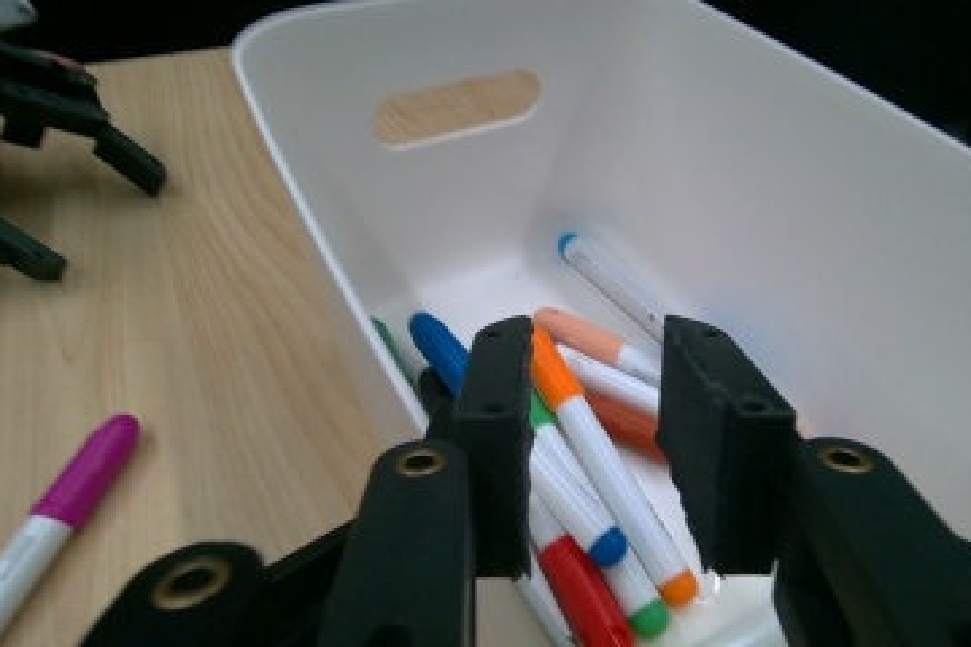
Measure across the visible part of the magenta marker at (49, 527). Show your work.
Actual span ≈ 1.7 cm
Edges: (29, 512), (66, 539)
Span in pixels = √((66 - 29)² + (539 - 512)²) = 46 px
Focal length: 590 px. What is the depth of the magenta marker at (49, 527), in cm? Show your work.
Distance from the camera = focal length · actual span / span in pixels = 590 · 1.7 / 46 = 21.8 cm
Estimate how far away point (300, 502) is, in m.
0.240
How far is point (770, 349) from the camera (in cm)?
26.9
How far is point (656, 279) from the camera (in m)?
0.317
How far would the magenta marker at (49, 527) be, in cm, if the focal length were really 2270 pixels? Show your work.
Distance from the camera = focal length · actual span / span in pixels = 2270 · 1.7 / 46 = 83.9 cm
